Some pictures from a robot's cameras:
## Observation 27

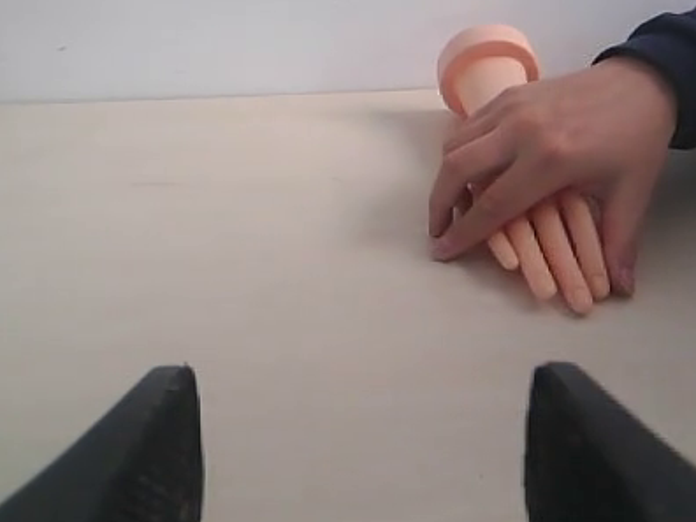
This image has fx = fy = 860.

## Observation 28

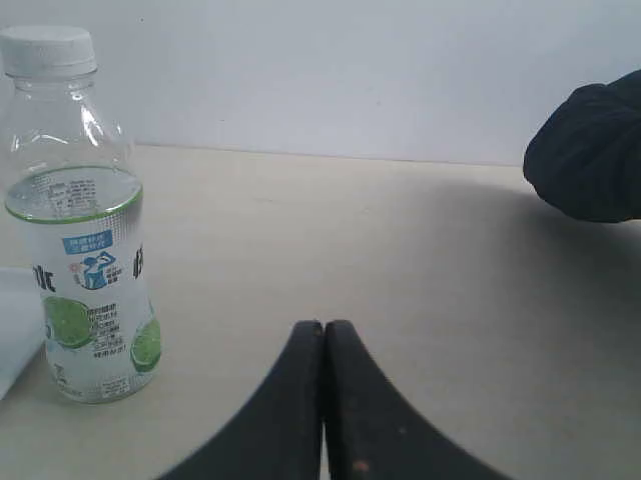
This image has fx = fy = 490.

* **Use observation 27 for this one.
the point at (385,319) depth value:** 461 mm
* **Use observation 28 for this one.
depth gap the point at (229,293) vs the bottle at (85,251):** 169 mm
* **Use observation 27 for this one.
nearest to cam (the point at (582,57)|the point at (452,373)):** the point at (452,373)
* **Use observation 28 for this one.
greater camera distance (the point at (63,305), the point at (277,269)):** the point at (277,269)
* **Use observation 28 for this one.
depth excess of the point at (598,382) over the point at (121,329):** 75 mm
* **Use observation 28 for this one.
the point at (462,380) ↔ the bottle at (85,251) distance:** 274 mm
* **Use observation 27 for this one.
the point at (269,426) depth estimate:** 396 mm
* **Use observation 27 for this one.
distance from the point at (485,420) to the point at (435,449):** 30 mm
